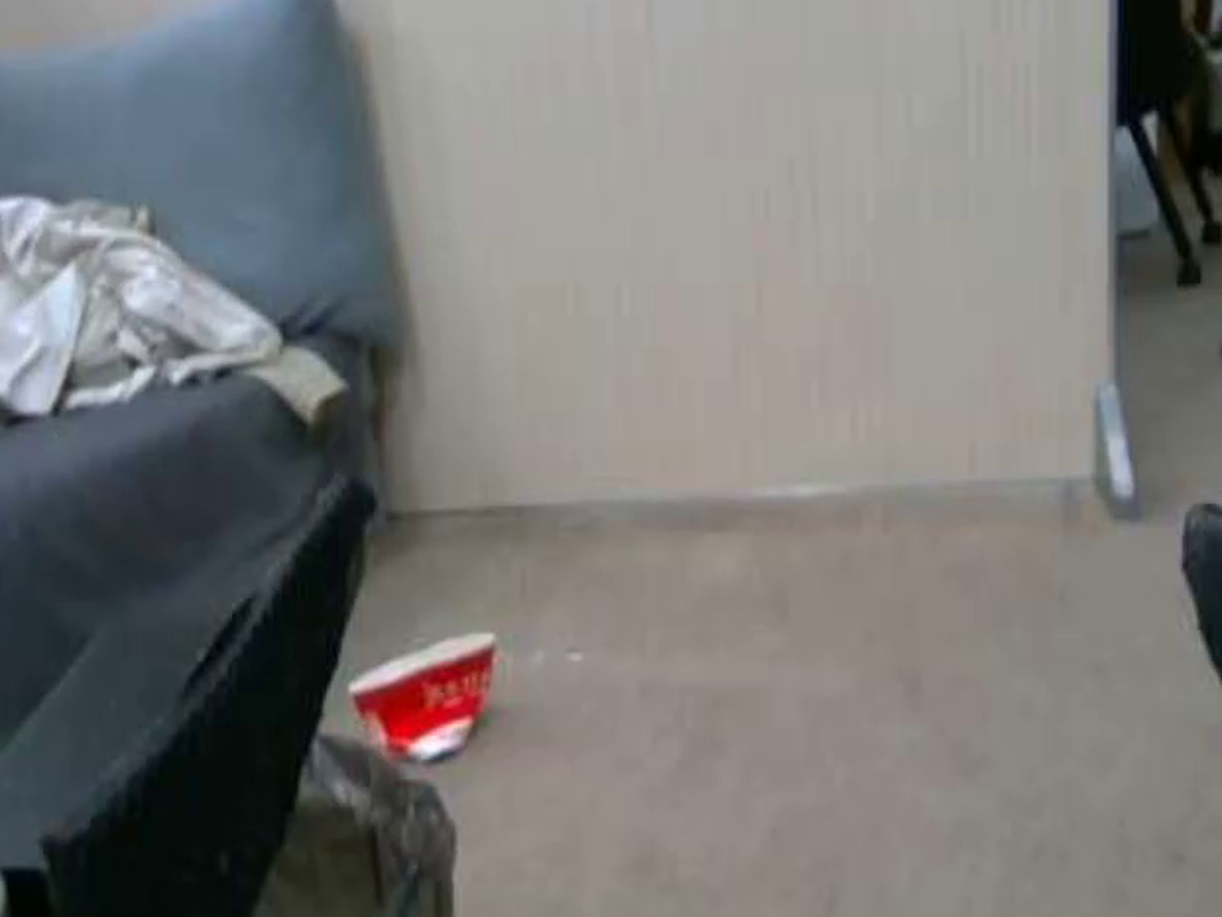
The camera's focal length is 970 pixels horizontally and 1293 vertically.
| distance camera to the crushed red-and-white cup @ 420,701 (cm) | 105.7 |
